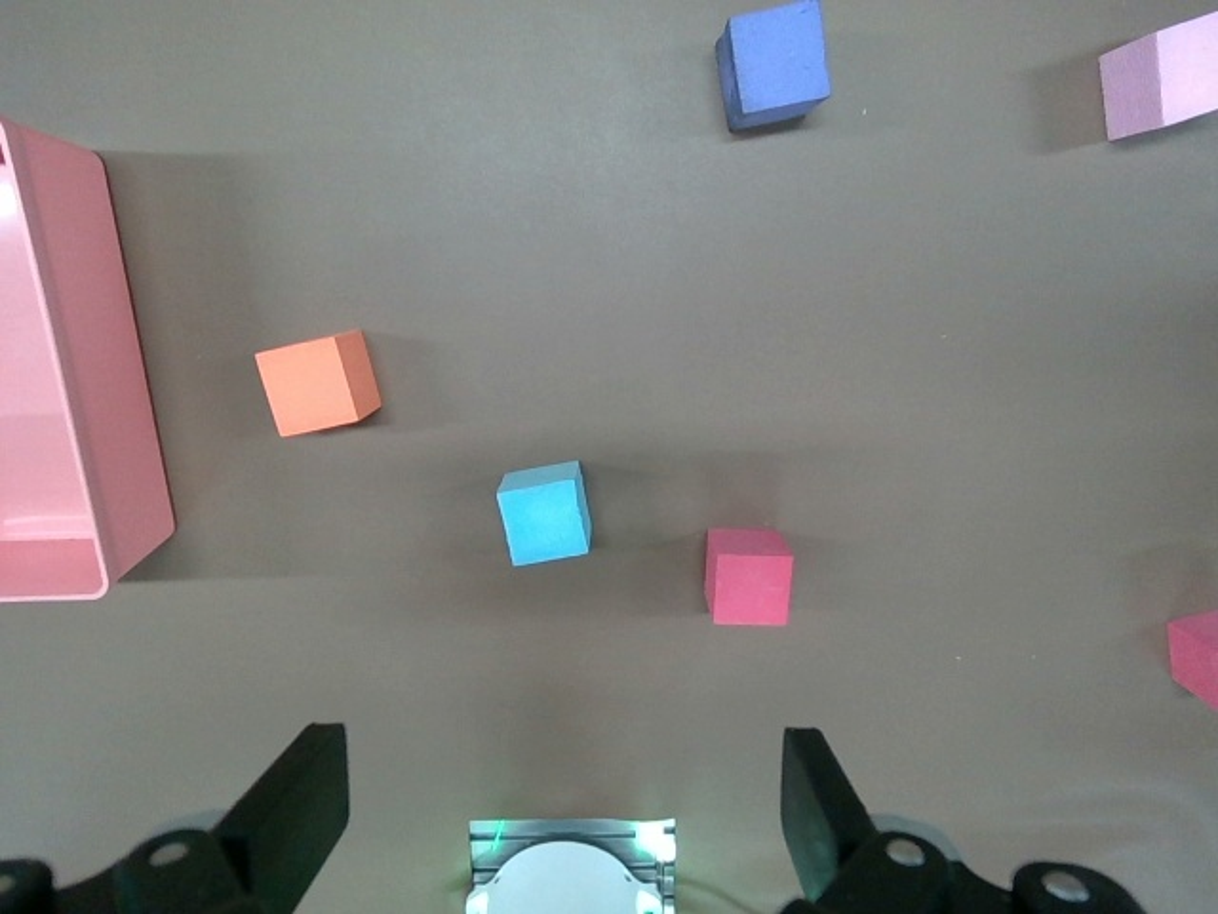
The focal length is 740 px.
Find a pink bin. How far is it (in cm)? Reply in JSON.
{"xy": [118, 431], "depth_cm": 53.6}
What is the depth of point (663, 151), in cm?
54.2
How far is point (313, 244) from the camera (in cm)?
55.6
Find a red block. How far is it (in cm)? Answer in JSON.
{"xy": [746, 576], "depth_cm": 56.4}
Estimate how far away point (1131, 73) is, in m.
0.504
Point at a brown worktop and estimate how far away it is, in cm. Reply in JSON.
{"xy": [916, 286], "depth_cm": 56.9}
